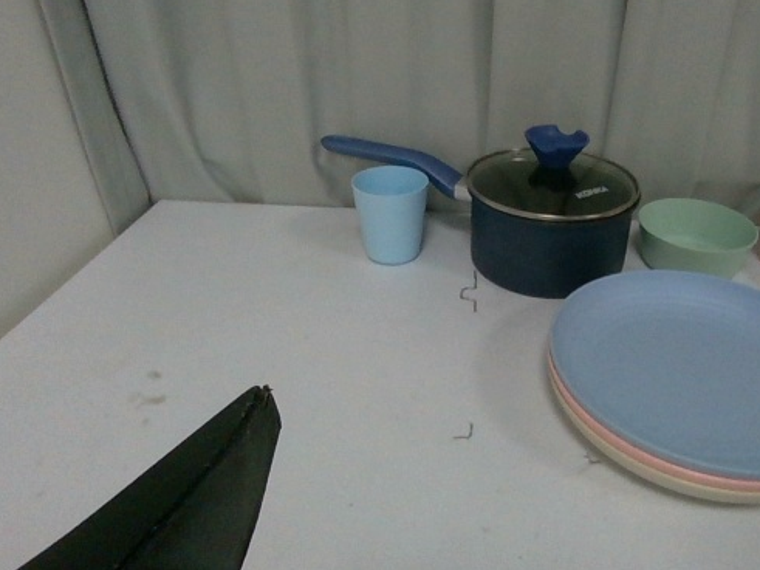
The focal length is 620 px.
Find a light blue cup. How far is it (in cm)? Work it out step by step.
Pixel: (403, 223)
Opposite edges: (390, 166), (390, 264)
Size in the image = 264 - 166 = 98 px
Physical size: about 10.2 cm
Depth = focal length * physical size / size in the image = 620 * 10.2 / 98 = 64.5 cm
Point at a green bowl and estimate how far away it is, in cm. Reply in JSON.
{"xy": [705, 234], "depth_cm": 67.2}
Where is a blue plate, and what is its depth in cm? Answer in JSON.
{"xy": [684, 361], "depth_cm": 48.8}
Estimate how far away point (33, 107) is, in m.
0.556
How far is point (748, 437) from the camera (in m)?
0.423
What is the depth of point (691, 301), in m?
0.531
